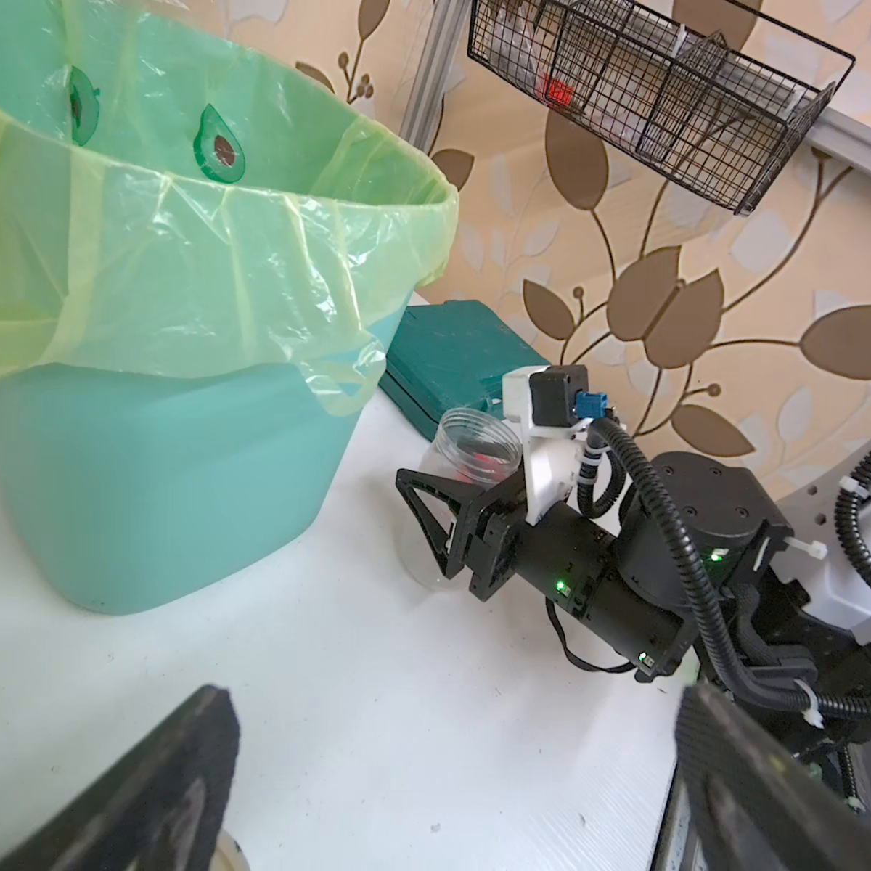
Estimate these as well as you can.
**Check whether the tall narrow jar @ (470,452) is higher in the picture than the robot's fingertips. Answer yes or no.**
yes

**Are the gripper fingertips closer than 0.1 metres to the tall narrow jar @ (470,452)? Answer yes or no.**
no

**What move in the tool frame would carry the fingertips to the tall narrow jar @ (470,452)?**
0.010 metres right, then 0.087 metres down, then 0.255 metres forward

